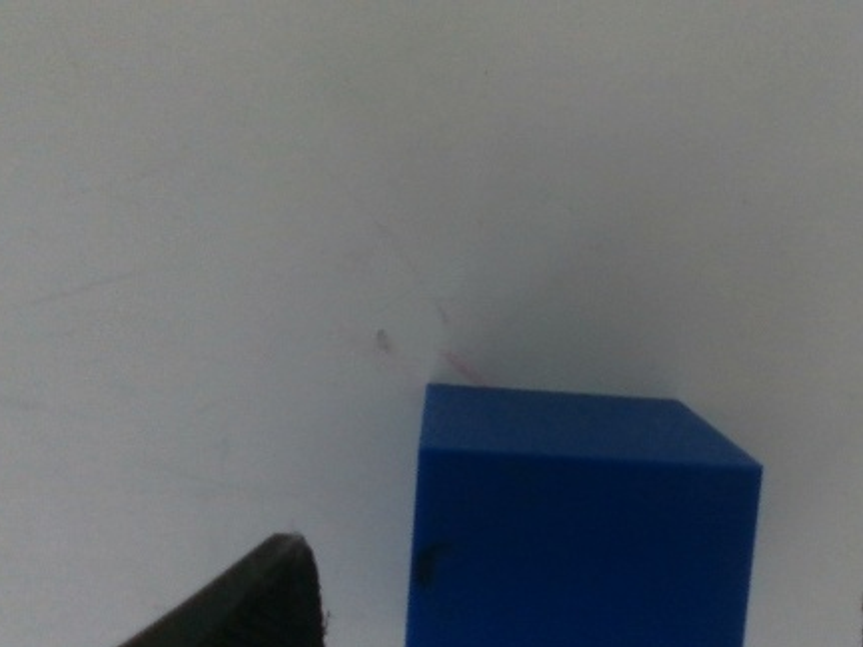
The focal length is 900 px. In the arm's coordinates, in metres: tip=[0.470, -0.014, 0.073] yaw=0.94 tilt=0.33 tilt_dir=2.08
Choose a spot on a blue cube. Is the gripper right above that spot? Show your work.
Blue cube: pixel (578, 550)
Spot straight below the gripper: (578, 589)
Error right in the image ≈ 0.000 m
Error up in the image ≈ 0.006 m
Image right, in the arm's axes = (cos(yaw), sin(yaw)) = (cos(0.94), sin(0.94)) = (0.590, 0.808)
Image up, in the arm's axes = (-sin(yaw), cos(yaw)) = (-0.808, 0.590)
Move = error right * image right + error up * image up = 0.000 * (0.590, 0.808) + 0.006 * (-0.808, 0.590) = (-0.005, 0.004) m
Goal = tip + move = (0.470, -0.014) + (-0.005, 0.004) = (0.465, -0.010) m
Length of the move = sqrt((-0.005)^2 + 0.004^2) = 0.006 m
Lined up (within 0.02 m)? 0.006 < 0.02, so yes
